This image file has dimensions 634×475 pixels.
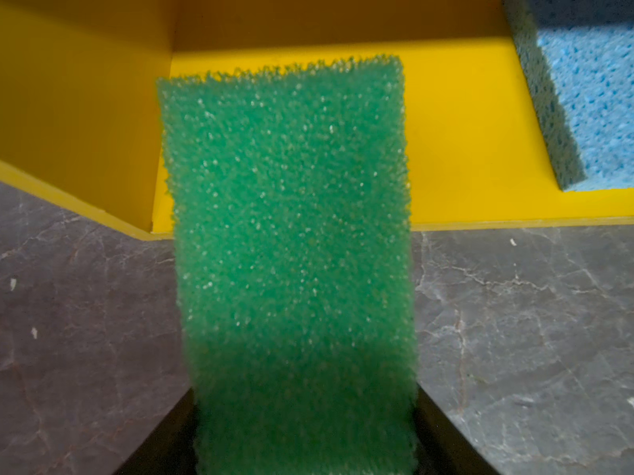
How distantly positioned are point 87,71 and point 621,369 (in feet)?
0.83

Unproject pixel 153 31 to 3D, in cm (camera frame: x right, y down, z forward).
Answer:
(-8.3, -9.7, 13.0)

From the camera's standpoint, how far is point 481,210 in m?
0.14

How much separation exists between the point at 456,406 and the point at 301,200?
0.398ft

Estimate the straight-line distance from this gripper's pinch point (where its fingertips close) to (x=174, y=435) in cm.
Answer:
4.4

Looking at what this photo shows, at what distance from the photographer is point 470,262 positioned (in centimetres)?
14.1

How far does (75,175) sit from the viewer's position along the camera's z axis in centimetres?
8.8

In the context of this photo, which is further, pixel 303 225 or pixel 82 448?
pixel 82 448

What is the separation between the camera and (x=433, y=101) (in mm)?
149

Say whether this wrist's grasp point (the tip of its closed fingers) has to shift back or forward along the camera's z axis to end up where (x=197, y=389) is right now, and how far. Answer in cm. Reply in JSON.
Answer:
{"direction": "back", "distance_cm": 3.1}

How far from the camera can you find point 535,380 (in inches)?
5.05

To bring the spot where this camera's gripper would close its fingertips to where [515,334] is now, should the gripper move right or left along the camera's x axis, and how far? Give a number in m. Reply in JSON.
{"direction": "right", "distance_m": 0.099}

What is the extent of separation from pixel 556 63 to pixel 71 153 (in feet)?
0.71

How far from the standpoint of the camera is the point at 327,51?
0.16m

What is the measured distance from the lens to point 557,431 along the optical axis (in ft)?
0.41

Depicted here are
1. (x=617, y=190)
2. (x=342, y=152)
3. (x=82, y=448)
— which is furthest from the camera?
(x=617, y=190)

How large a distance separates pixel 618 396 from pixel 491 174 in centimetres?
10.9

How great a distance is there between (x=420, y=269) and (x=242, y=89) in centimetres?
11.5

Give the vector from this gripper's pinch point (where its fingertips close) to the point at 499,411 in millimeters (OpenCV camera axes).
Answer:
(87, 24, 30)

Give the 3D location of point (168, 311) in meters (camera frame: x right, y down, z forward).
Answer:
(-0.075, 0.035, 0.132)

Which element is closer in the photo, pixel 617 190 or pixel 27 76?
pixel 27 76

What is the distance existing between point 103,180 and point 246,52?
10.6cm

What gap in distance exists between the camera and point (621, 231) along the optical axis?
147mm

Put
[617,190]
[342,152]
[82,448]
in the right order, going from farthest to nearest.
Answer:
[617,190], [82,448], [342,152]

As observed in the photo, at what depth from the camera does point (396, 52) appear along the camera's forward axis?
15.6cm

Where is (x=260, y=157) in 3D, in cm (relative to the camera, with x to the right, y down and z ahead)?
(-1.3, -1.7, 6.1)
